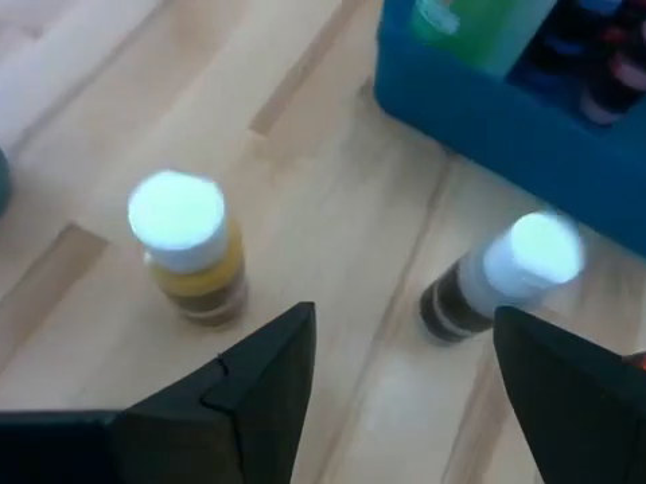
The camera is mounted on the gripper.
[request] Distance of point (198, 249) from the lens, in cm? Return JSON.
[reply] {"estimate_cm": 13.1}
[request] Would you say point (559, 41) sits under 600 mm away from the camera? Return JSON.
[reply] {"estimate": true}
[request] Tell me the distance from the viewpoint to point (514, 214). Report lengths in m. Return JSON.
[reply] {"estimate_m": 0.263}
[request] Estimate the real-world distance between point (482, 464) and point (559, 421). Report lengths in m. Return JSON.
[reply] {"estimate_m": 0.158}
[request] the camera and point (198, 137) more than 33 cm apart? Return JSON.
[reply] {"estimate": false}
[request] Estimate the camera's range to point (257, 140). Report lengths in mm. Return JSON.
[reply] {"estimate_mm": 264}
